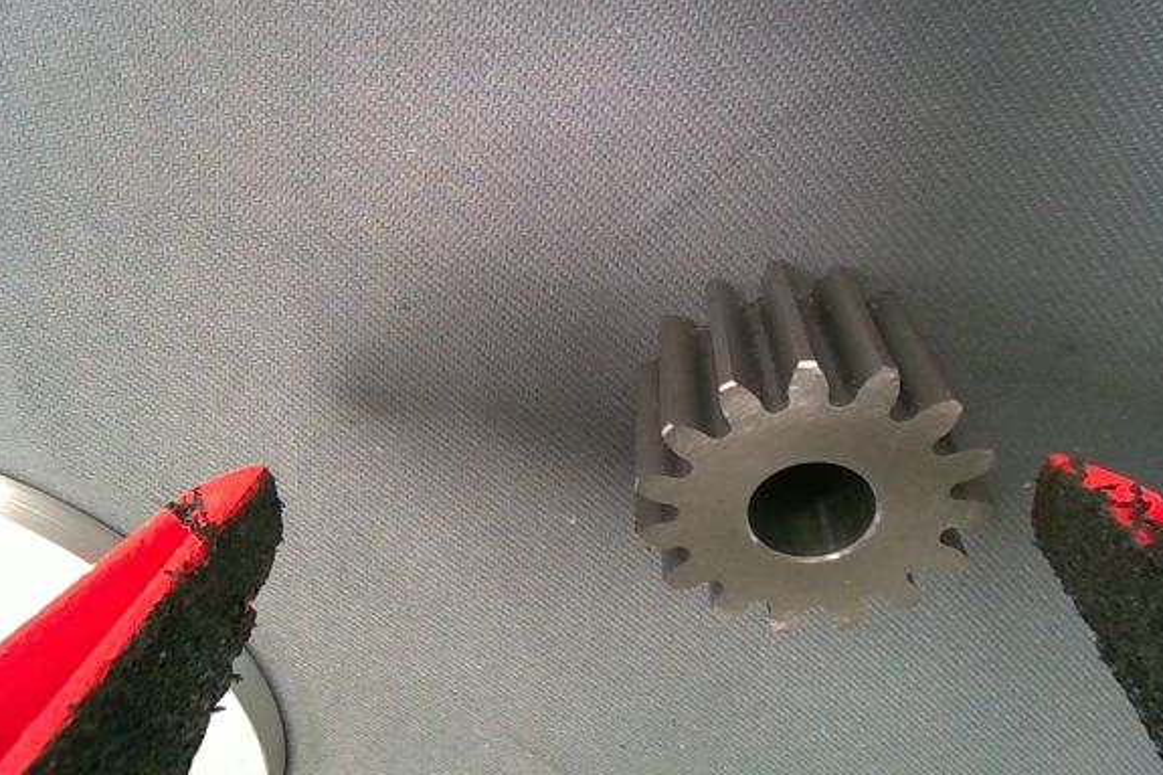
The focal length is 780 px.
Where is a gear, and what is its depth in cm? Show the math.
Position in the image: (767, 399)
Edge pixels: (650, 543), (937, 366)
Size in the image = sqrt((937 - 650)^2 + (543 - 366)^2) = 337 px
Real size: about 4.1 cm
Distance from the camera = focal length * real size / size in the image = 780 * 4.1 / 337 = 9.5 cm
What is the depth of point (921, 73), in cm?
9.5
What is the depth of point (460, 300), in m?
0.112
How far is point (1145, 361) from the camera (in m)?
0.110
